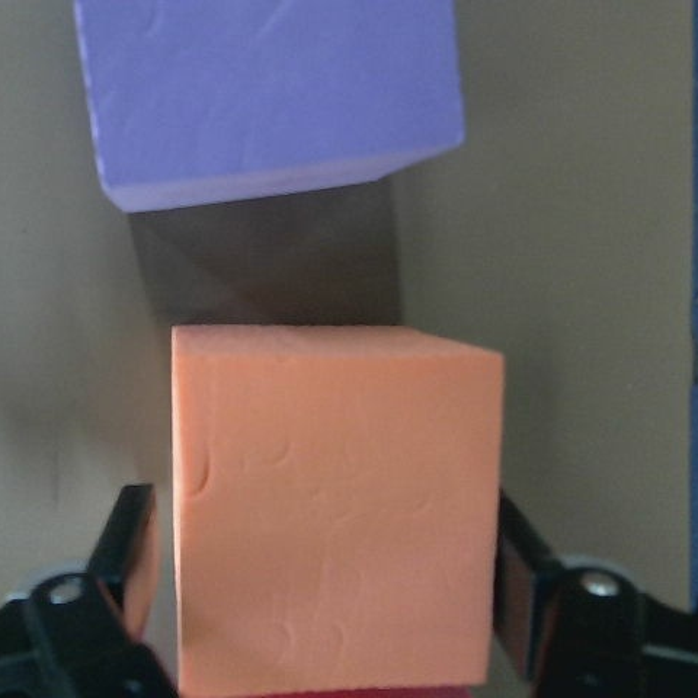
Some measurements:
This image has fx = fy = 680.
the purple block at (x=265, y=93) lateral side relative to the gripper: Left.
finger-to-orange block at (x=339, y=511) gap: 4 cm.
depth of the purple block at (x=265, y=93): 11 cm.
